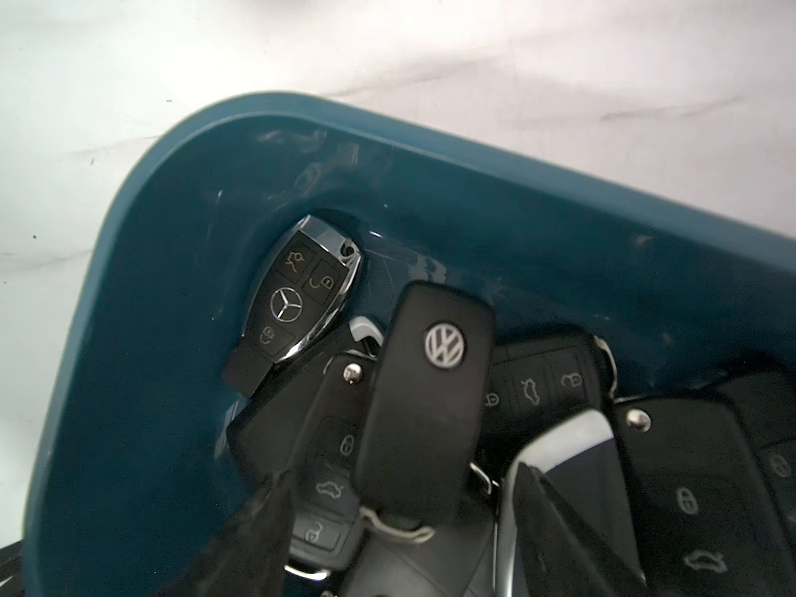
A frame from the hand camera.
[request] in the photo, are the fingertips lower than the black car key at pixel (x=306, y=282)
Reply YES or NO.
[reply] YES.
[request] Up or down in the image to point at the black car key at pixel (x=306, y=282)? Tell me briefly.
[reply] It has to go up to point at the black car key at pixel (x=306, y=282).
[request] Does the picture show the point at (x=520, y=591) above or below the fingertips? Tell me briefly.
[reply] The point at (x=520, y=591) appears below the fingertips in the picture.
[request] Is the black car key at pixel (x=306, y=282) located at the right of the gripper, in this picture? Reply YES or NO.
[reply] NO
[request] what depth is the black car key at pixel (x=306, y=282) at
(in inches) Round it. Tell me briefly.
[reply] Roughly 5 inches from the viewpoint.
